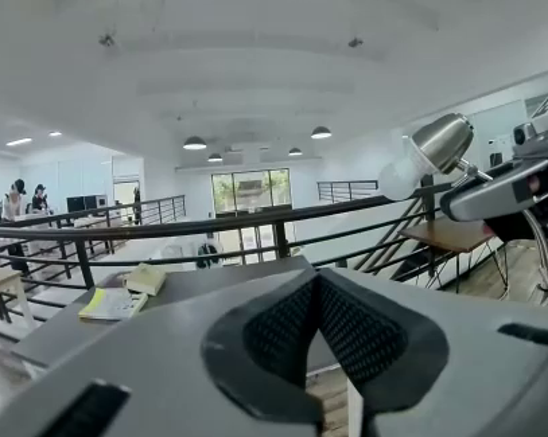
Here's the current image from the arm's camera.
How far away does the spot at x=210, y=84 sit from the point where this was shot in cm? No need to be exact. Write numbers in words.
Four hundred ten centimetres.
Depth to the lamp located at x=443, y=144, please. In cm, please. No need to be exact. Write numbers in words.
Sixteen centimetres.
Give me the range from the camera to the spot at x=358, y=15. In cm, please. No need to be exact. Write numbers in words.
One hundred ninety-seven centimetres.
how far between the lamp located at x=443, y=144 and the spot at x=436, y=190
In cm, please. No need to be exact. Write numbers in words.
Two hundred nine centimetres.
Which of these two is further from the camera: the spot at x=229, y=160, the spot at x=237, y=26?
The spot at x=229, y=160.
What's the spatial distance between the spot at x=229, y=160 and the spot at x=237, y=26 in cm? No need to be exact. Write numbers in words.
Five hundred twenty-seven centimetres.
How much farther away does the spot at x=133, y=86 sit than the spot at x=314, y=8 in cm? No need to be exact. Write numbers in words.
One hundred seventy-eight centimetres.
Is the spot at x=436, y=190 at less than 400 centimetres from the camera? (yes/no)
Yes.
